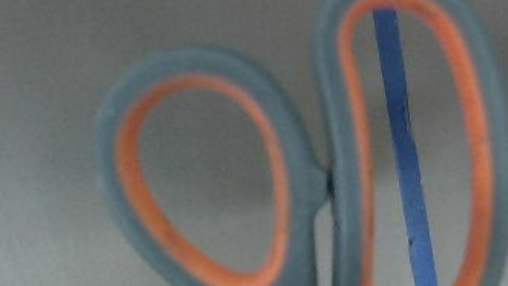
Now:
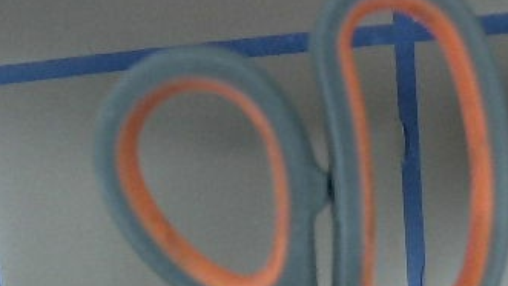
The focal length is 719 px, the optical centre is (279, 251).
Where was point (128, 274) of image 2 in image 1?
[57, 145]
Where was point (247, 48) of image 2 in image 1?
out of view
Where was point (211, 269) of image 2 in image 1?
moved
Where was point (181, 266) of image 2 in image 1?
moved
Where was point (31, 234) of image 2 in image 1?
out of view
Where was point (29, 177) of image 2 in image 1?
out of view
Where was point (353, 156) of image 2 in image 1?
moved
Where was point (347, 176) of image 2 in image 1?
moved
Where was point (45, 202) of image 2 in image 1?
out of view
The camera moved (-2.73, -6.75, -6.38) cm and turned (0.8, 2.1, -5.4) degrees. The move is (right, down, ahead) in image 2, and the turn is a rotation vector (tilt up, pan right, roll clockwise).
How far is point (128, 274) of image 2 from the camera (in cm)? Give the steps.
In image 1: (57, 145)
Lens distortion: small
Without the rotation = (57, 145) rotated by (-0.8, -2.1, 5.4) degrees = (39, 132)
Shift in y = 132 − 274 = -142 px
Pixels from centre = 132 − 251 = -119 px
Depth = (focal length × move down − pixels from centre × move ahead) / shift = (719 × (-6.75) − (-119) × (-6.38)) / (-142) = (-4853.25 − 759.22) / (-142) = -5612.47 / (-142) = 39.5 cm
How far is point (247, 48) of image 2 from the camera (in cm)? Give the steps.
In image 1: out of view, so can't triangulate
Depth by eye ≈ 36.6 cm
